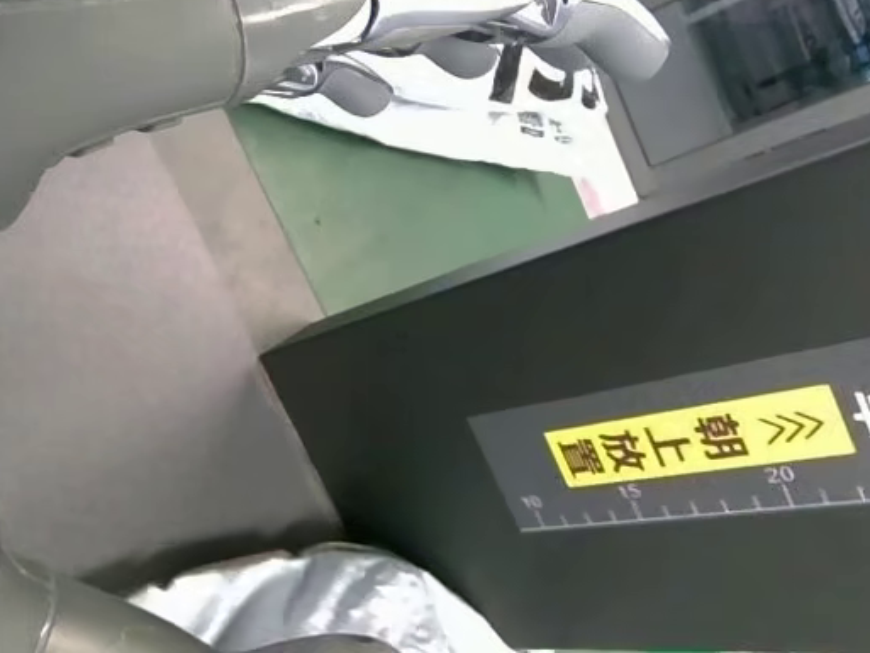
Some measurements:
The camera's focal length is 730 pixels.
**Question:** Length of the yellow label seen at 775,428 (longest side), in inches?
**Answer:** 3.2 inches

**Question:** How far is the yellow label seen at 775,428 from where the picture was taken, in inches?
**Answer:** 7.2 inches

